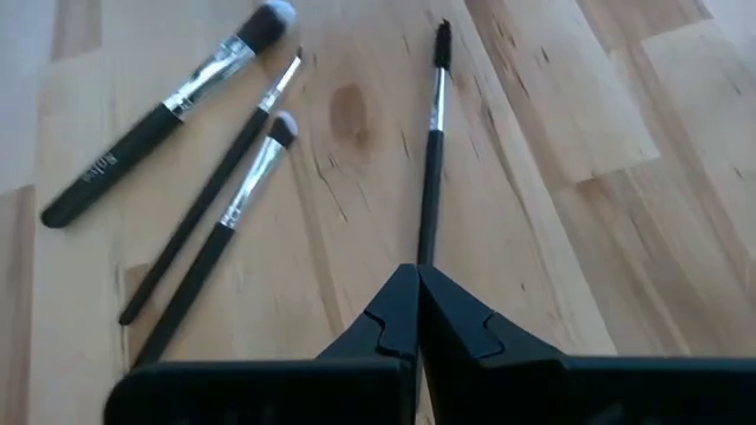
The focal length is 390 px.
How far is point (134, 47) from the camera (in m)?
0.199
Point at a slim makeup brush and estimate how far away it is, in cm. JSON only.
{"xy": [268, 24], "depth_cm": 17.6}
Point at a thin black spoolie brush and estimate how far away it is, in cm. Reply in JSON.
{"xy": [442, 54], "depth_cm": 16.7}
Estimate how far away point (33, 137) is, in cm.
19.2
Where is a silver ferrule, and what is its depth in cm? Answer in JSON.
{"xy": [234, 53], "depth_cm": 17.6}
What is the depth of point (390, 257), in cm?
14.7
